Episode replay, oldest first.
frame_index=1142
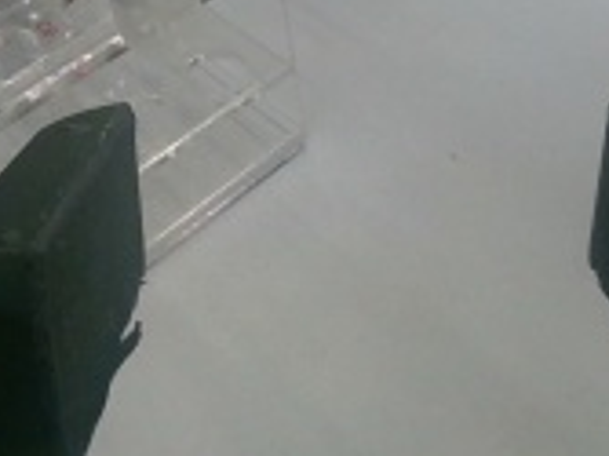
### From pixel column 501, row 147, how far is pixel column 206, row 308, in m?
About 0.095 meters

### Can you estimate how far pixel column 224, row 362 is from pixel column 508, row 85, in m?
About 0.120 meters

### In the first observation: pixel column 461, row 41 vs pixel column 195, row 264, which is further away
Pixel column 461, row 41

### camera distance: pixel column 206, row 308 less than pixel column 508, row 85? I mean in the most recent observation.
Yes

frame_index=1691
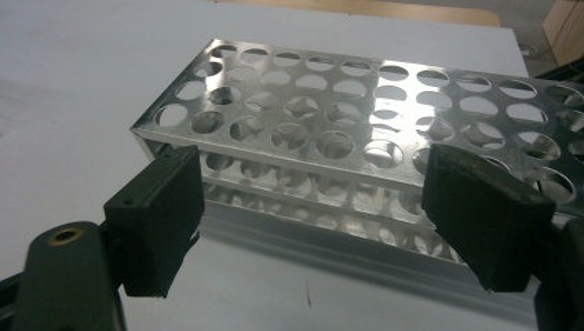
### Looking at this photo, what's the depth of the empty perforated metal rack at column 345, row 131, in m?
About 0.152 meters

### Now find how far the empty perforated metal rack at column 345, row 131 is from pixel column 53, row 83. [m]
About 0.344 meters

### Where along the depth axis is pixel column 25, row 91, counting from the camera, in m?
About 0.317 meters

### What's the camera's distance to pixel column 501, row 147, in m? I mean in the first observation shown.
About 0.226 meters

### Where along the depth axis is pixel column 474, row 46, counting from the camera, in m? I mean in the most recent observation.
About 0.340 meters

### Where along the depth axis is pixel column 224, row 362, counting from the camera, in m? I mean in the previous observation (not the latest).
About 0.197 meters

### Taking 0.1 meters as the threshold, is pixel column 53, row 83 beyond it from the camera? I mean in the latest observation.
Yes

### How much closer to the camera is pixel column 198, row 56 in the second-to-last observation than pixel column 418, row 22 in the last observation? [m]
0.167 meters

